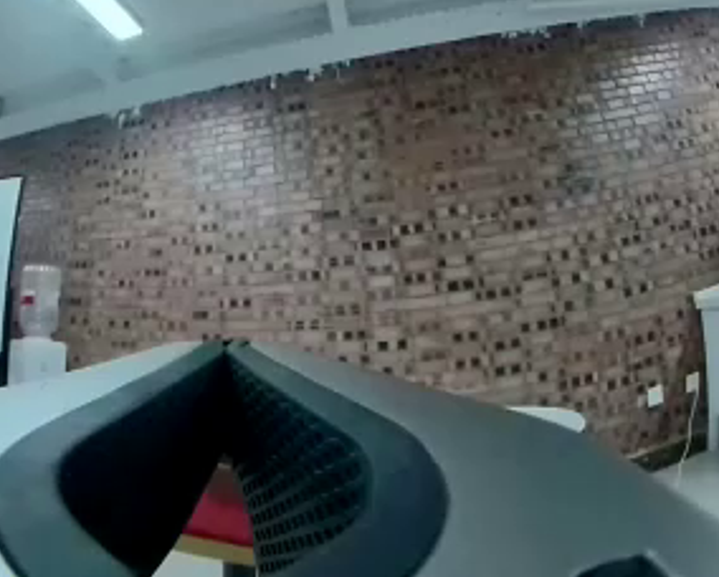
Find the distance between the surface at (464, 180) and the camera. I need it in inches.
101.7

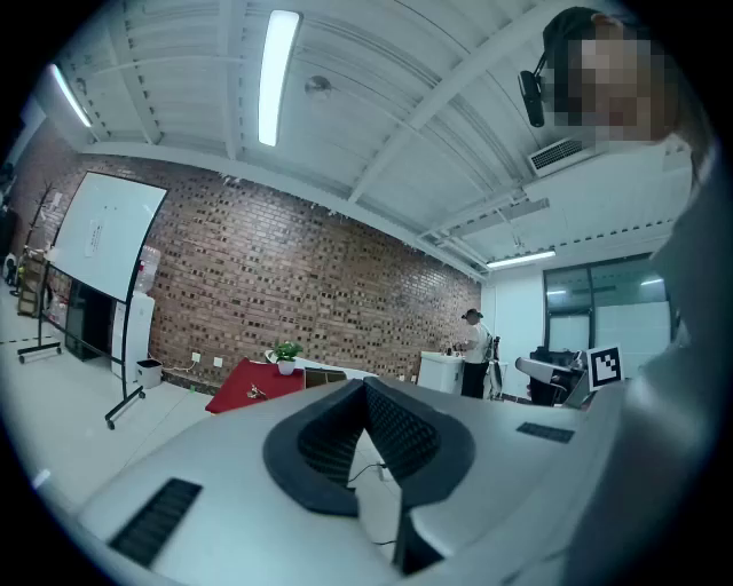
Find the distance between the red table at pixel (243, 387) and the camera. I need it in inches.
27.8

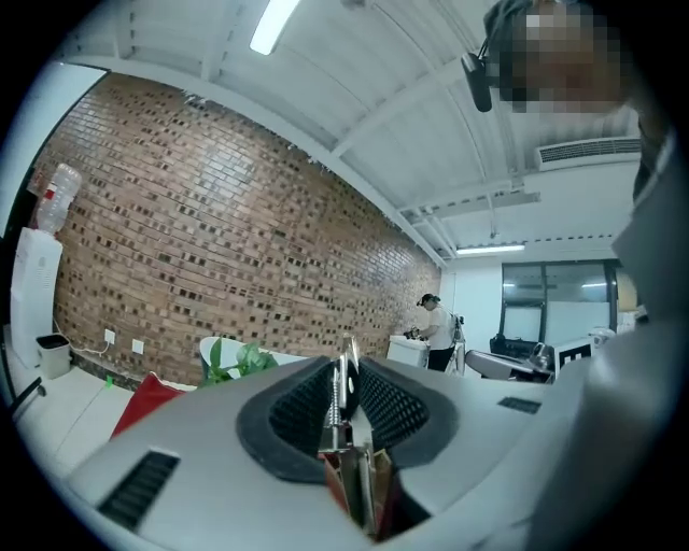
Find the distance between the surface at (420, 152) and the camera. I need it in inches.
79.2

